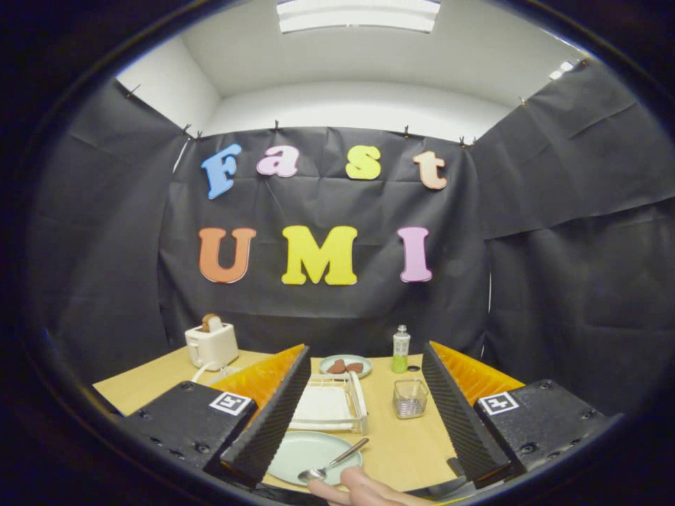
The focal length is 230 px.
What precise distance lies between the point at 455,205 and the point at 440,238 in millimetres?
244

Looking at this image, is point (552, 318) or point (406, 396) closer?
point (406, 396)

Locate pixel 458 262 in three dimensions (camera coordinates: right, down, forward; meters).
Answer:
(0.600, 0.052, 1.013)

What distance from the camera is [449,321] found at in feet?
3.18

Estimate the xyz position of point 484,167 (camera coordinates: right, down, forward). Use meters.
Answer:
(0.784, -0.557, 0.970)

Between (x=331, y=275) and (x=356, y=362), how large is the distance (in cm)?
44.8

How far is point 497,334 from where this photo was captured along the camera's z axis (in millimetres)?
811

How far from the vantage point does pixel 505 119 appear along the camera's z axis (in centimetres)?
69.2

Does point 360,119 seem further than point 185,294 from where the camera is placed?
Yes

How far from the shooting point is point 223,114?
115.7 cm

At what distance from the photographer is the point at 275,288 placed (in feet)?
3.28

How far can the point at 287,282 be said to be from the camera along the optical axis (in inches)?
39.55

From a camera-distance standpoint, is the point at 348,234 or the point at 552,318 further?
the point at 348,234

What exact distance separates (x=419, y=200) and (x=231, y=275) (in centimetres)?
101.6

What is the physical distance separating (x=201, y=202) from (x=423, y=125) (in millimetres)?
1401

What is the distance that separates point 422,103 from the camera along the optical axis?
115.5 cm

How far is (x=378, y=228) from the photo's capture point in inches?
41.17
